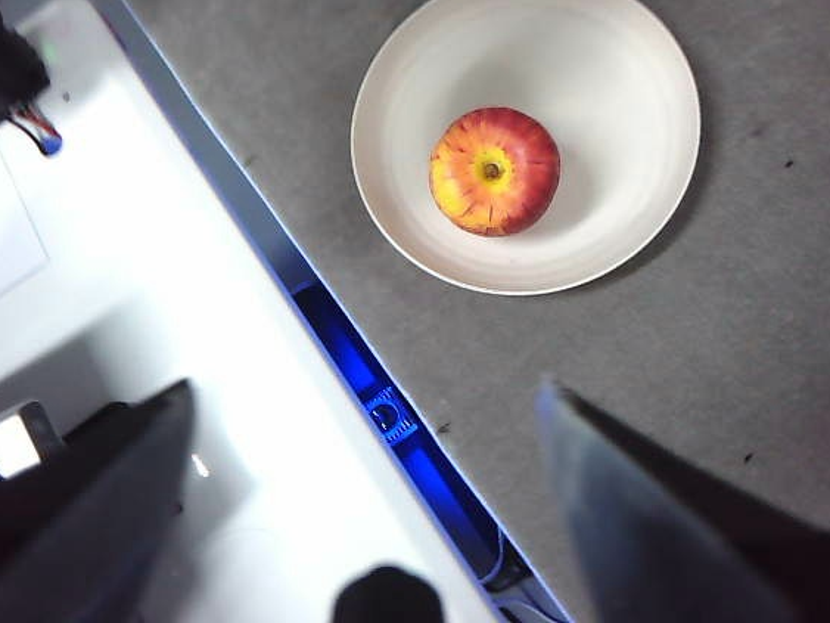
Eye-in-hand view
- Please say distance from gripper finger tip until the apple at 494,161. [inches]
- 9.4 inches
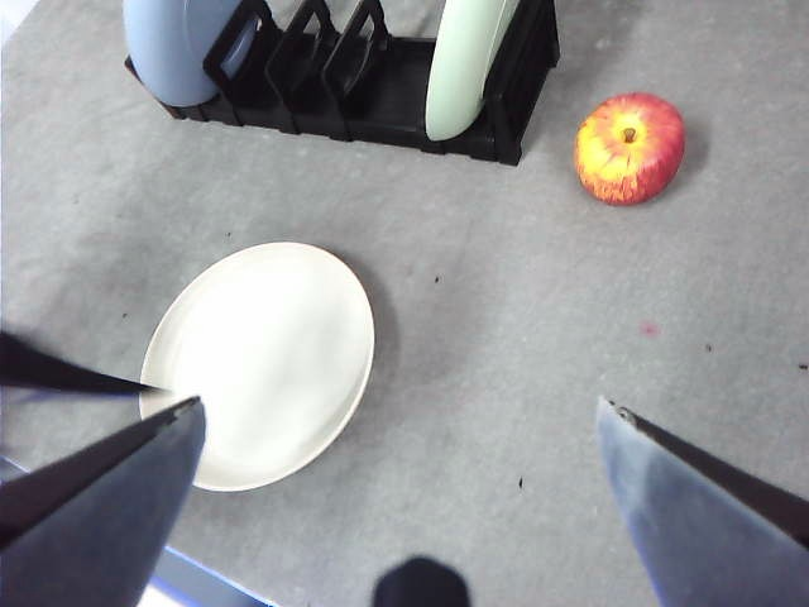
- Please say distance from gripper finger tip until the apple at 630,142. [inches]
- 12.3 inches
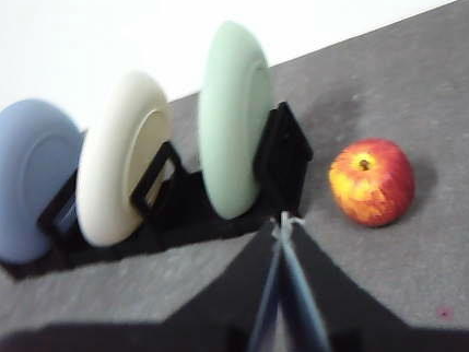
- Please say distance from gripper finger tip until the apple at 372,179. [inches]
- 10.9 inches
